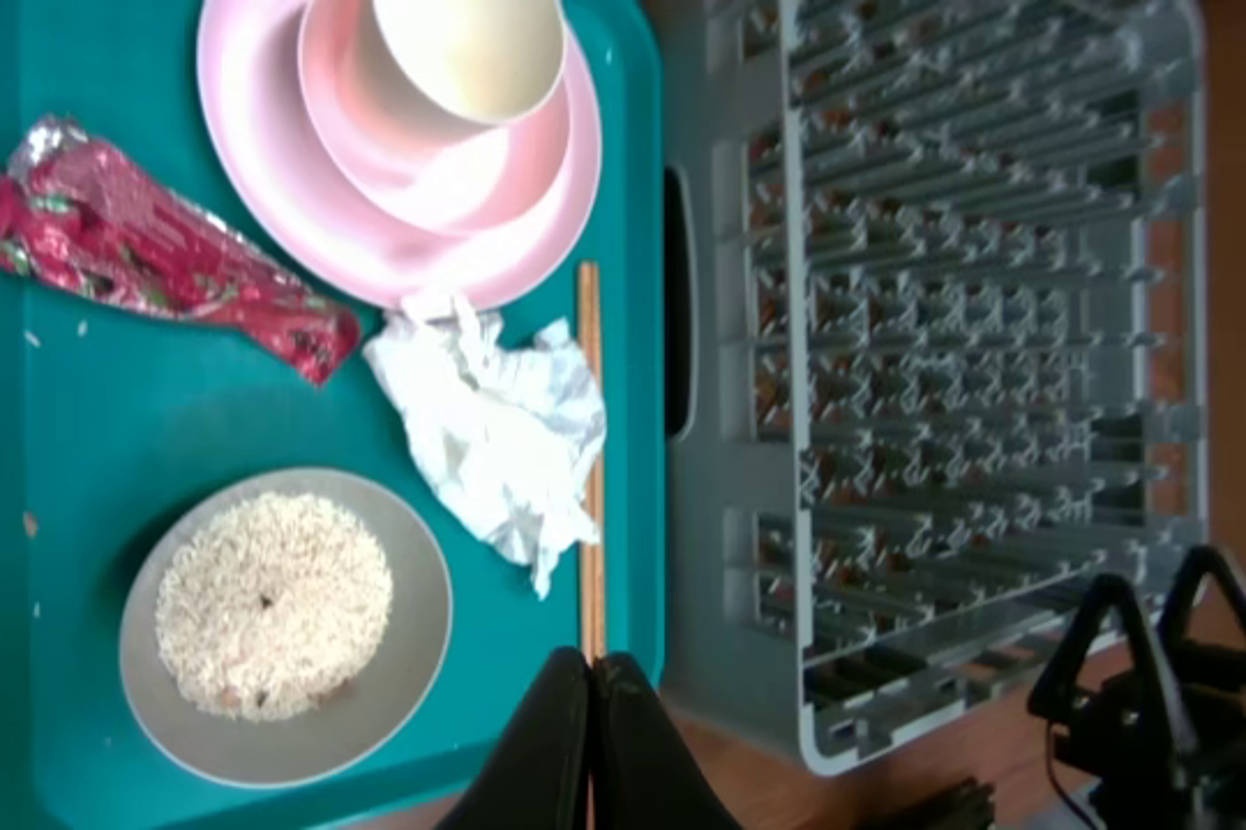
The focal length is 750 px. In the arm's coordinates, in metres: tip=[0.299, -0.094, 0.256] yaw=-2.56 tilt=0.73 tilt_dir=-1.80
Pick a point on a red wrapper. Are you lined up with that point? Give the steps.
Red wrapper: pixel (74, 220)
Where the gripper would land if lowered straight down: (249, 504)
Gap right in the image ≈ -0.063 m
Gap up in the image ≈ 0.103 m
Image right, in the arm's axes = (cos(yaw), sin(yaw)) = (cos(-2.56), sin(-2.56)) = (-0.836, -0.549)
Image up, in the arm's axes = (-sin(yaw), cos(yaw)) = (0.549, -0.836)
Move = gap right × image right + gap up × image up = -0.063 × (-0.836, -0.549) + 0.103 × (0.549, -0.836) = (0.109, -0.052) m
Goal = tip + move = (0.299, -0.094) + (0.109, -0.052) = (0.408, -0.146) m
Length of the move = √(0.109² + (-0.052)²) = 0.121 m
Lined up (within 0.02 m)? 0.121 ≥ 0.02, so no
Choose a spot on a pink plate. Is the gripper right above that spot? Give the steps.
Pink plate: pixel (372, 254)
Where the gripper would land if lowered straight down: (249, 504)
Gap right in the image ≈ 0.046 m
Gap up in the image ≈ 0.108 m
Image right, in the arm's axes = (cos(yaw), sin(yaw)) = (cos(-2.56), sin(-2.56)) = (-0.836, -0.549)
Image up, in the arm's axes = (-sin(yaw), cos(yaw)) = (0.549, -0.836)
Move = gap right × image right + gap up × image up = 0.046 × (-0.836, -0.549) + 0.108 × (0.549, -0.836) = (0.021, -0.116) m
Goal = tip + move = (0.299, -0.094) + (0.021, -0.116) = (0.320, -0.210) m
Length of the move = √(0.021² + (-0.116)²) = 0.118 m
Lined up (within 0.02 m)? 0.118 ≥ 0.02, so no
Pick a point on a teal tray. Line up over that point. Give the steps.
Teal tray: pixel (125, 416)
Where the gripper would land if lowered straight down: (249, 504)
Gap right in the image ≈ -0.045 m
Gap up in the image ≈ 0.035 m
Image right, in the arm's axes = (cos(yaw), sin(yaw)) = (cos(-2.56), sin(-2.56)) = (-0.836, -0.549)
Image up, in the arm's axes = (-sin(yaw), cos(yaw)) = (0.549, -0.836)
Move = gap right × image right + gap up × image up = -0.045 × (-0.836, -0.549) + 0.035 × (0.549, -0.836) = (0.057, -0.005) m
Goal = tip + move = (0.299, -0.094) + (0.057, -0.005) = (0.356, -0.099) m
Length of the move = √(0.057² + (-0.005)²) = 0.057 m
Lined up to begin with (within 0.02 m)? 0.057 ≥ 0.02, so no
